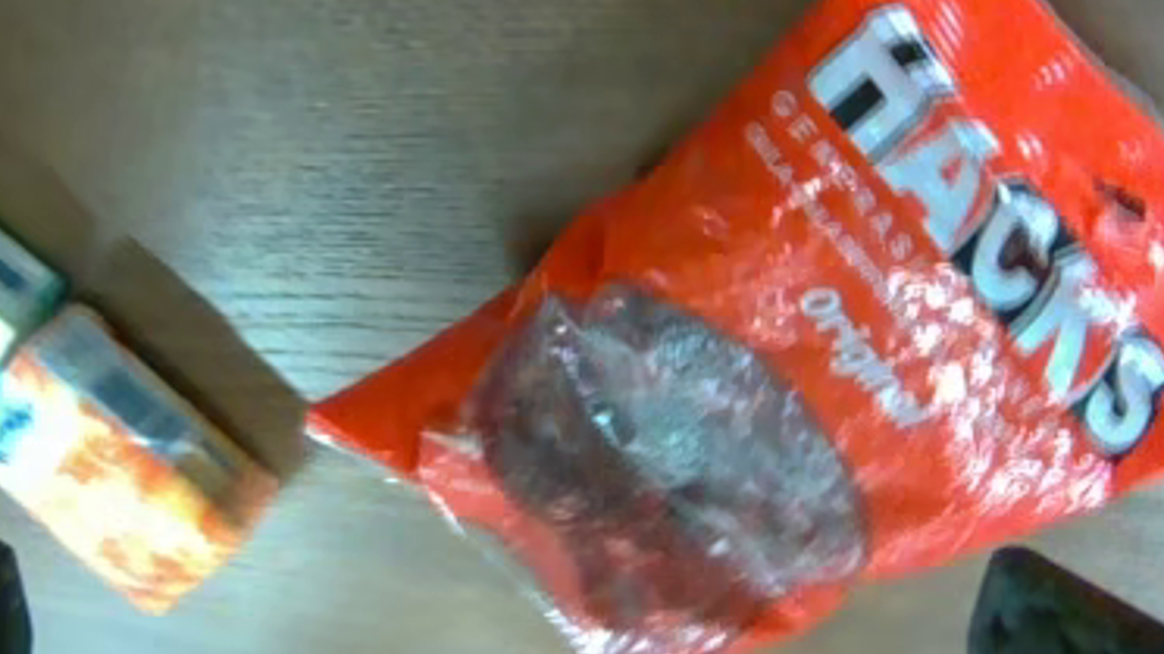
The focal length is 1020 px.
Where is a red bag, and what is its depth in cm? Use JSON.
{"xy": [918, 317], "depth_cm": 16.4}
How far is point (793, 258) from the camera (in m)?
0.166
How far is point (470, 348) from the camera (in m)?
0.197
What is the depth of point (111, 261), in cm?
26.4
